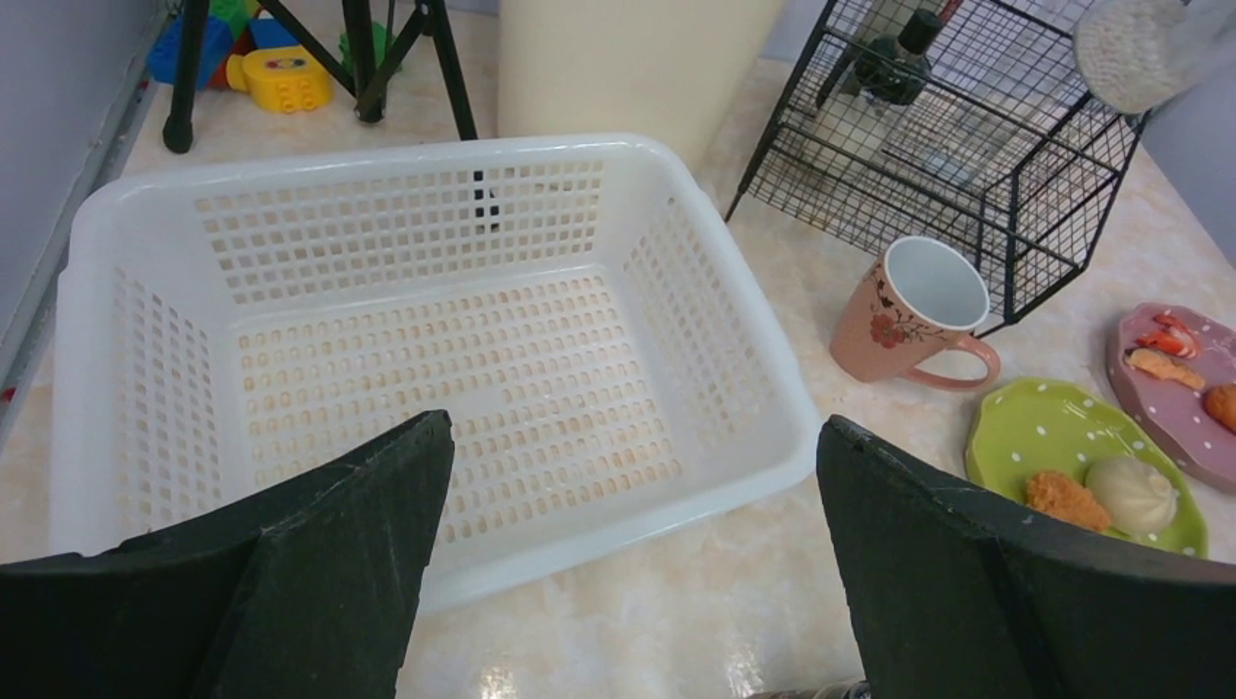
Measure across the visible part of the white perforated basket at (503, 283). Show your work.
Real size ≈ 35.1 cm
Edge pixels: (54, 412), (787, 345)
Apparent size = √((787 − 54)² + (412 − 345)²) = 736 px
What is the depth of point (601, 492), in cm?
40.6
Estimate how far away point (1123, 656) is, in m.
0.057
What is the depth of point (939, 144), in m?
0.588
